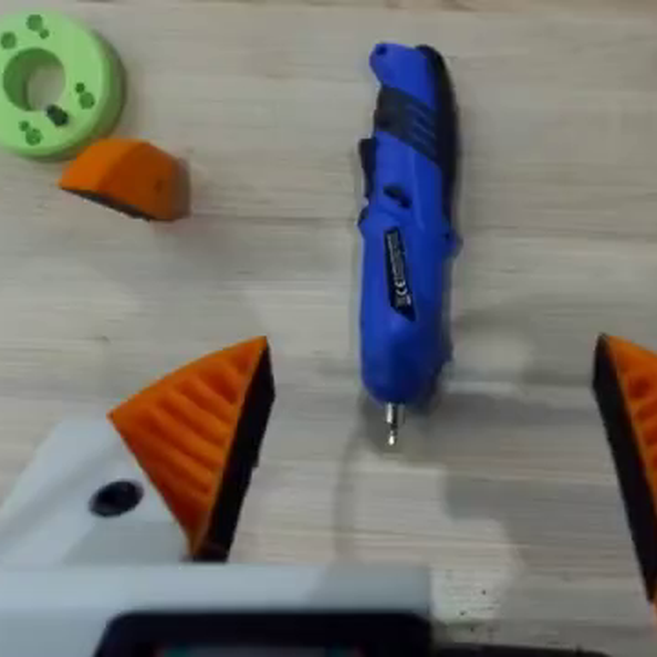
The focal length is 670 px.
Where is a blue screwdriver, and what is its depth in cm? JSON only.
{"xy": [407, 227], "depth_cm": 36.4}
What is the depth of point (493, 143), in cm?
40.4
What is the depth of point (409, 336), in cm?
35.9
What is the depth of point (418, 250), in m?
0.36
